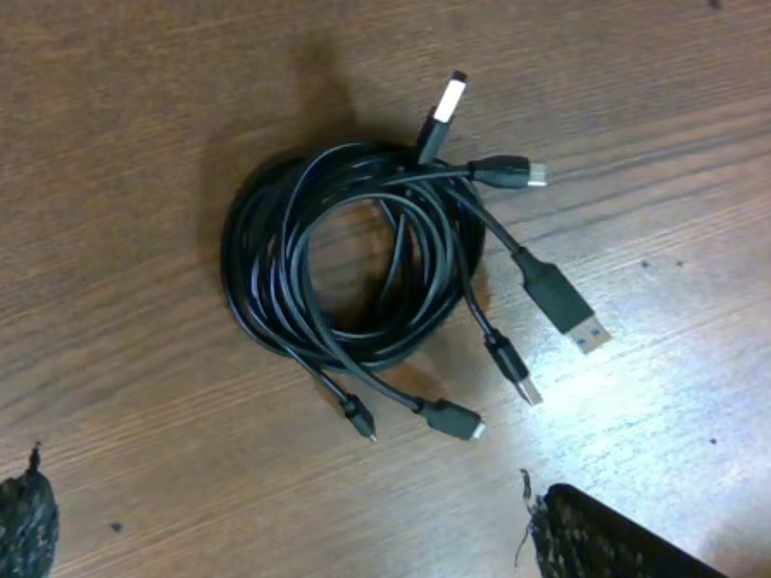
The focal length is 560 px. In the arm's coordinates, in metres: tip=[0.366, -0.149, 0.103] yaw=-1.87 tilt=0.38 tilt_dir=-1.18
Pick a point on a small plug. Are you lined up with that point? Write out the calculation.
Small plug: at (451, 420)
Spot straight below the gripper: (211, 339)
Error right in the image ~ 0.090 m
Error up in the image ~ -0.033 m
Image right, in the arm's axes = (cos(yaw), sin(yaw)) = (cos(-1.87), sin(-1.87)) = (-0.295, -0.956)
Image up, in the arm's axes = (-sin(yaw), cos(yaw)) = (0.956, -0.295)
Move = error right * image right + error up * image up = 0.090 * (-0.295, -0.956) + (-0.033) * (0.956, -0.295) = (-0.058, -0.076) m
Target = tip + move = (0.366, -0.149) + (-0.058, -0.076) = (0.308, -0.225) m
Length of the move = sqrt((-0.058)**2 + (-0.076)**2) = 0.096 m
Lined up (within 0.02 m)? 0.096 >= 0.02, so no
